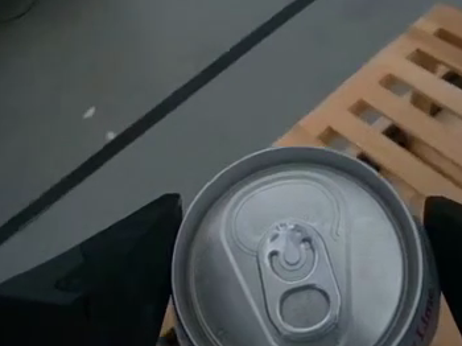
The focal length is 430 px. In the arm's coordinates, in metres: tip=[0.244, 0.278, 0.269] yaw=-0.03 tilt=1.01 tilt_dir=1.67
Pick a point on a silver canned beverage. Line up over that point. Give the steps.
Silver canned beverage: at (305, 287)
Where the gripper would land: (314, 219)
Error right in the picture: about -0.001 m
Error up in the picture: about -0.021 m
Picture right, in the arm's axes = (cos(yaw), sin(yaw)) = (cos(-0.03), sin(-0.03)) = (1.000, -0.030)
Picture up, in the arm's axes = (-sin(yaw), cos(yaw)) = (0.030, 1.000)
Move = error right * picture right + error up * picture up = -0.001 * (1.000, -0.030) + (-0.021) * (0.030, 1.000) = (-0.002, -0.021) m
Goal = tip + move = (0.244, 0.278) + (-0.002, -0.021) = (0.242, 0.257) m
Length of the move = sqrt((-0.002)^2 + (-0.021)^2) = 0.021 m
Lined up before moving (within 0.02 m)? 0.021 >= 0.02, so no
